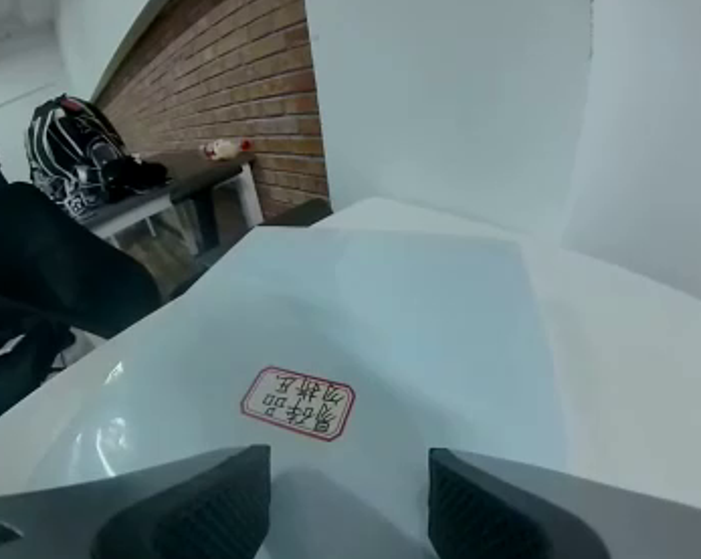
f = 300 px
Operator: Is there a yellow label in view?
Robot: no
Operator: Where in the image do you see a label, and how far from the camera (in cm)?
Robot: (302, 406), 11.8 cm
